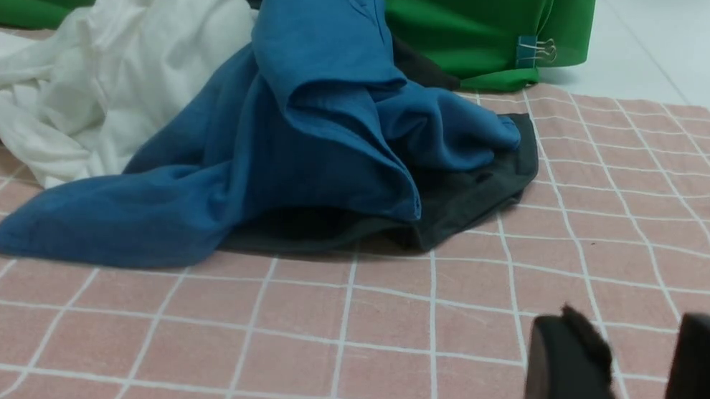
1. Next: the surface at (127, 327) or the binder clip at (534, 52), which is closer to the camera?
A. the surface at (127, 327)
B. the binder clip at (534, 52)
A
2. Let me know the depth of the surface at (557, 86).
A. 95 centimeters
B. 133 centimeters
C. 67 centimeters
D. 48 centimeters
C
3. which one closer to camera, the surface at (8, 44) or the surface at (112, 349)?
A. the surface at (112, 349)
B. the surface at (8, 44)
A
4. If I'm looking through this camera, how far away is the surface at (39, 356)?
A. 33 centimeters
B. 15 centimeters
A
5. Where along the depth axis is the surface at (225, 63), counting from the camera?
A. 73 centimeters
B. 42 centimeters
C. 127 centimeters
B
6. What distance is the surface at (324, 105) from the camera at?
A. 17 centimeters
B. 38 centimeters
B
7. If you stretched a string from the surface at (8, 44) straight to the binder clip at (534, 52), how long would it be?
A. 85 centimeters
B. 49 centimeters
B
